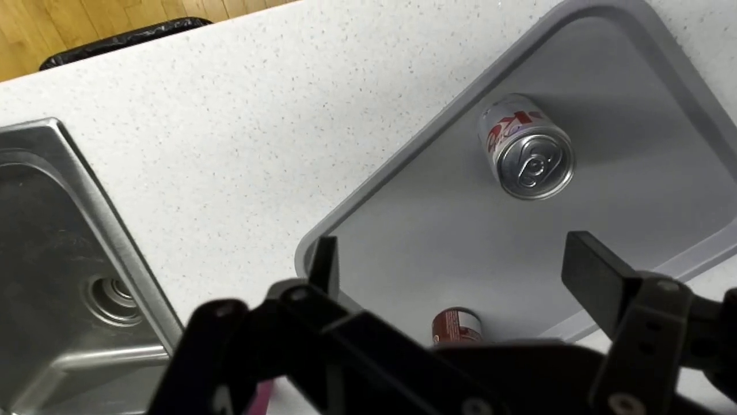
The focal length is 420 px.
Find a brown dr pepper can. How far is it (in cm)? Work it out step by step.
Position in the image: (456, 323)
Edge pixels: (432, 326), (481, 323)
Span in the image = sqrt((481 - 432)^2 + (326 - 323)^2) = 49 px
Physical span: about 5.6 cm
Distance = focal length * physical span / span in the image = 420 * 5.6 / 49 = 48.0 cm
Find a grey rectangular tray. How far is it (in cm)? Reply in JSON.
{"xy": [449, 245], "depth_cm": 45.4}
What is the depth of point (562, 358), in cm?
9.2
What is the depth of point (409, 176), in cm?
42.1
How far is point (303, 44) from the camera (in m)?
0.38
